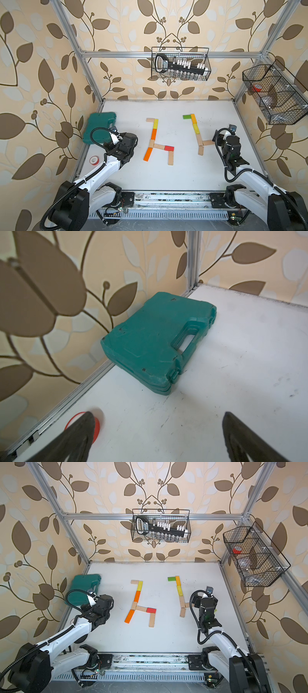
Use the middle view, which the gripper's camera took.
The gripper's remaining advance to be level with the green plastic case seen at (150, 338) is 7 in.
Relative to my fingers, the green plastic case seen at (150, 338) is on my left.
